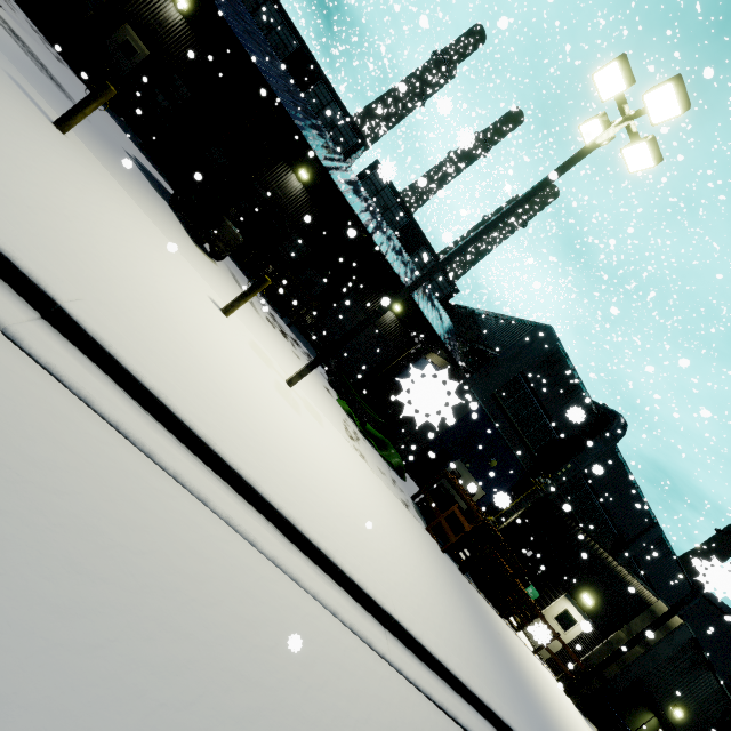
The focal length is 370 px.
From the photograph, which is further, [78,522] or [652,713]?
[652,713]

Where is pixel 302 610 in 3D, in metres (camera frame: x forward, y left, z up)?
(3.51, 0.61, -2.36)

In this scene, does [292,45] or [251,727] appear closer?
[251,727]

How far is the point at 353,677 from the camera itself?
3.50 metres

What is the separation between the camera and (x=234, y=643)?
2586mm

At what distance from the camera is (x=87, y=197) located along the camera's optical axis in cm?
529

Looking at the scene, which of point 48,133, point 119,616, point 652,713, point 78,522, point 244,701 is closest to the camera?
point 119,616

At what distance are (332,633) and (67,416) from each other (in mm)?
3151

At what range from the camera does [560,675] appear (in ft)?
46.1

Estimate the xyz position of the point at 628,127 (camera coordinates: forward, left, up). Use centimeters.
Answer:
(830, -598, 541)

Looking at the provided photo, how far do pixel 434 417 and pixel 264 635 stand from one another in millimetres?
2911

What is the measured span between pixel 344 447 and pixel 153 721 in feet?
23.5

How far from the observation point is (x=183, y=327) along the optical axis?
5059 mm

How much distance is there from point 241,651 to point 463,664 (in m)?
4.71

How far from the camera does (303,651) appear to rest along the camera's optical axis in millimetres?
3145

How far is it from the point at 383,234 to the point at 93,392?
60.0 ft

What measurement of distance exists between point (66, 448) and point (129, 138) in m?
16.4

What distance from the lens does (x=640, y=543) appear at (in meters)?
23.3

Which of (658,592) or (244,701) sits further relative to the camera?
(658,592)

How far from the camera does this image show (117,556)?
2.26 meters

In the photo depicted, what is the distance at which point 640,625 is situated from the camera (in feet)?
45.1

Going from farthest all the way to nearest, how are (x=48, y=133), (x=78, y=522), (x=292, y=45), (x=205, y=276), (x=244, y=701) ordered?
(x=292, y=45) > (x=205, y=276) > (x=48, y=133) > (x=244, y=701) > (x=78, y=522)

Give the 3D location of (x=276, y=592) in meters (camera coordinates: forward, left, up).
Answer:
(3.37, 0.82, -2.09)
